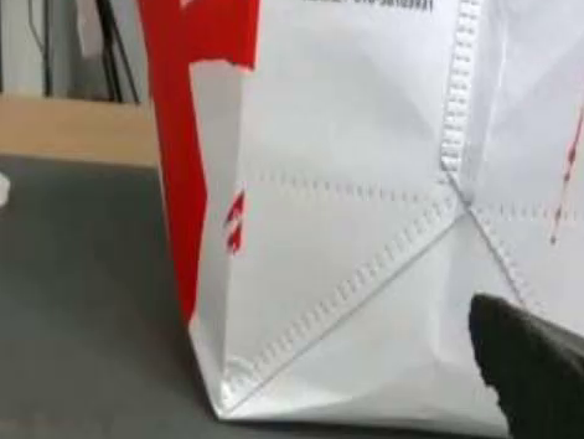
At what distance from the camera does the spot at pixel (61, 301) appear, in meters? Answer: About 0.365 m
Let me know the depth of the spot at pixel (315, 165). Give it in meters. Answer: About 0.267 m
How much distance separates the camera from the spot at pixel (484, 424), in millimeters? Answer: About 302 mm
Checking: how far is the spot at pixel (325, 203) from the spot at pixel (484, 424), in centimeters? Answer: About 11.4 cm
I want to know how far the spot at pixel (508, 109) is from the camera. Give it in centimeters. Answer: About 27.0 cm
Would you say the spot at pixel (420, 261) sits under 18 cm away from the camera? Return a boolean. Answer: False
